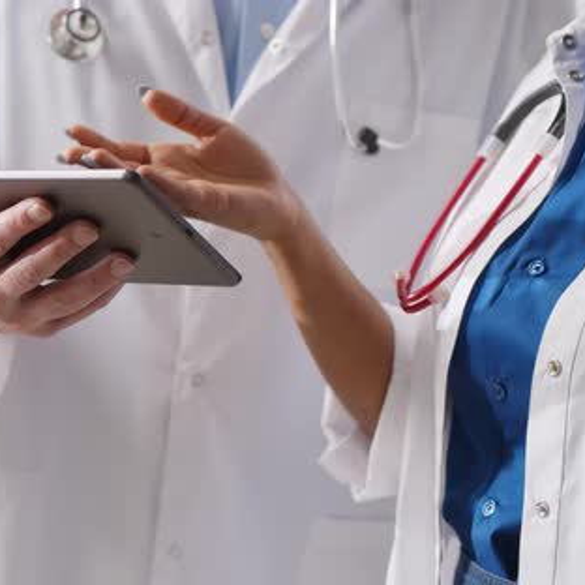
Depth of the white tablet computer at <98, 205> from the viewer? 1.302 metres
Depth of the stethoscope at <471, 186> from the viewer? 1.474 metres
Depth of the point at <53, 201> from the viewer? 1.315 metres
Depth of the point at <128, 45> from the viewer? 1.586 metres
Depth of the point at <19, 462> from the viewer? 1.593 metres
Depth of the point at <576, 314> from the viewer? 1.289 metres
